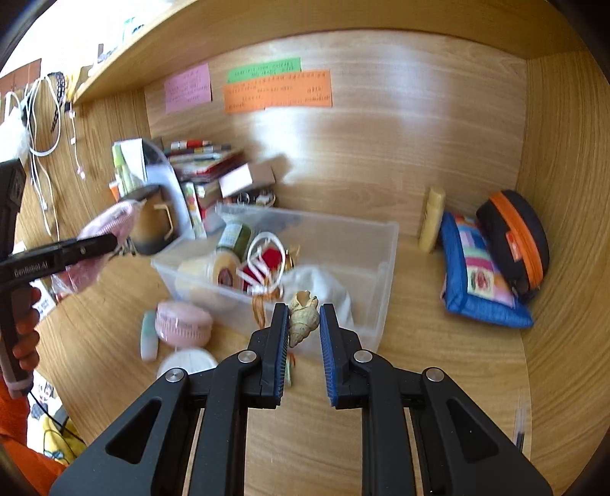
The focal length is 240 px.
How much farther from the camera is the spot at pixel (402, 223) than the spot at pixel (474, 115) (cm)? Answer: 14.7 cm.
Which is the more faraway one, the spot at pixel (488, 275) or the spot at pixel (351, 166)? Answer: The spot at pixel (351, 166).
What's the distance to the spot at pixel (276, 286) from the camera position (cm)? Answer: 19.4 cm.
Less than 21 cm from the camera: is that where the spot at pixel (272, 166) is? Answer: No.
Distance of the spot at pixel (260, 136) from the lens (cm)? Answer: 38.5 cm.
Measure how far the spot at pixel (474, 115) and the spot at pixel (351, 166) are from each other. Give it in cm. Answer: 22.2 cm.
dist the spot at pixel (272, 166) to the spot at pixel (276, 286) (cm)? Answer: 28.8 cm.
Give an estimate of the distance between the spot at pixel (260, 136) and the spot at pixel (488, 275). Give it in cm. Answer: 41.0 cm.
